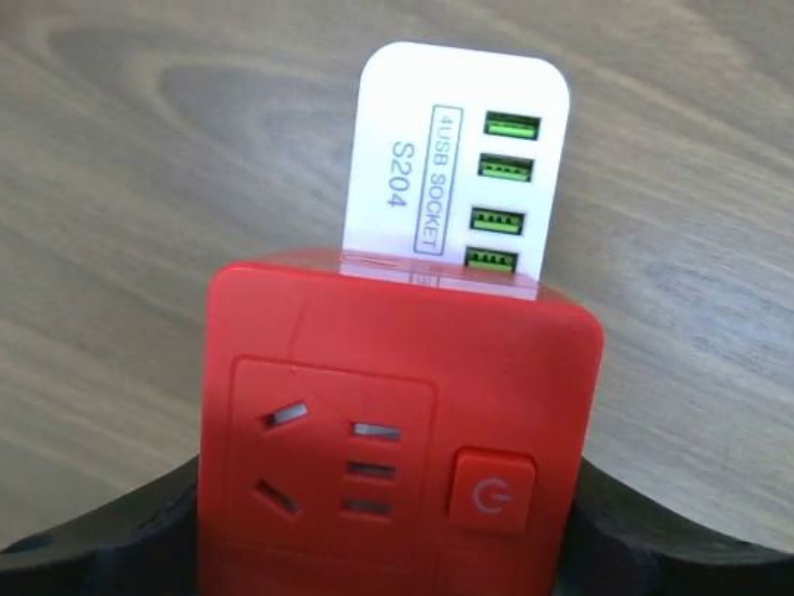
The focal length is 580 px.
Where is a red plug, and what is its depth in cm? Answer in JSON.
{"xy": [399, 403], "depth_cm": 8.6}
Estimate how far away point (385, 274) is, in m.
0.092
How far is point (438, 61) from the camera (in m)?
0.131
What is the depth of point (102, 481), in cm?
19.5
